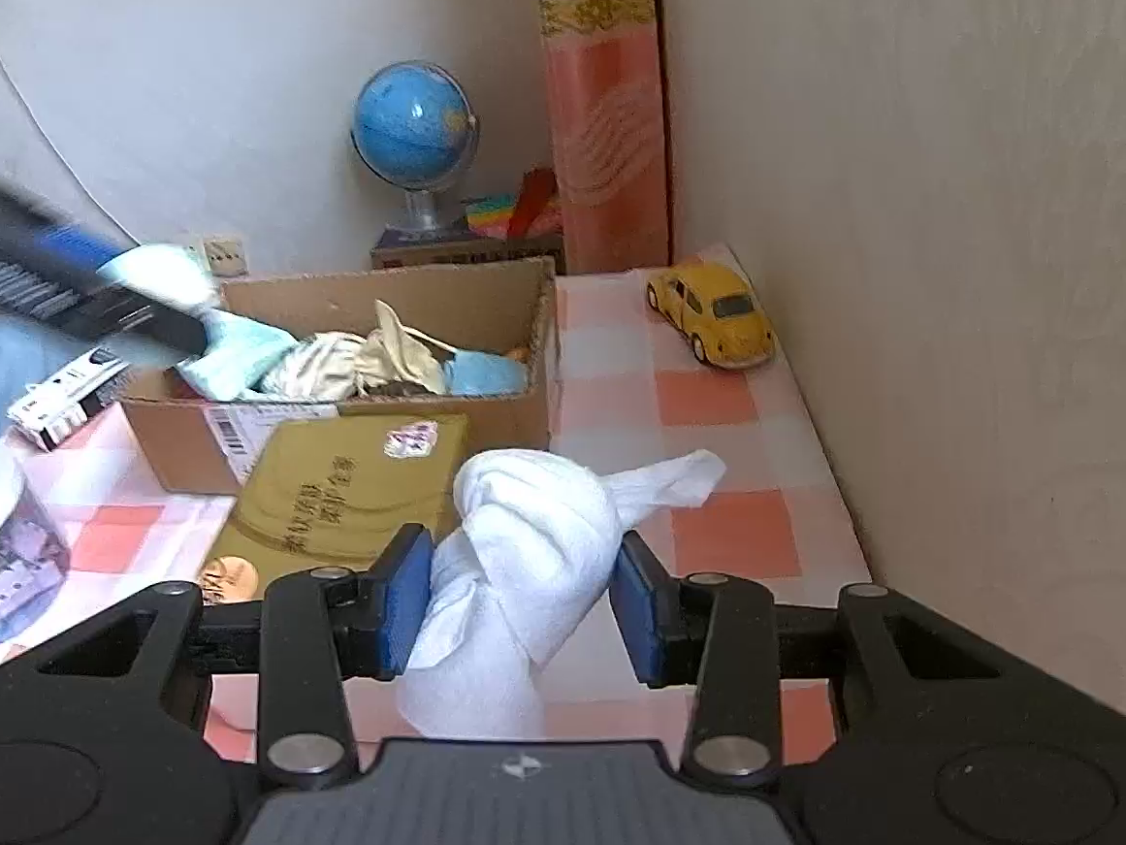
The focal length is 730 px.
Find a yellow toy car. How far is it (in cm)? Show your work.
Location: (704, 301)
Endpoints: (687, 338), (746, 284)
Apparent span = √((746 - 687)² + (338 - 284)²) = 80 px
Real span ≈ 5.0 cm
Depth = focal length × real span / apparent span = 730 × 5.0 / 80 = 45.6 cm
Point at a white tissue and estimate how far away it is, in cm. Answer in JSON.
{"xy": [527, 563], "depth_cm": 12.5}
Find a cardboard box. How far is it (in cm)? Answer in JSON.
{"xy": [198, 445], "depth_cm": 35.4}
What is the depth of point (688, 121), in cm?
74.0
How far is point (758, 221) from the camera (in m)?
0.478
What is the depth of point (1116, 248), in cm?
12.1
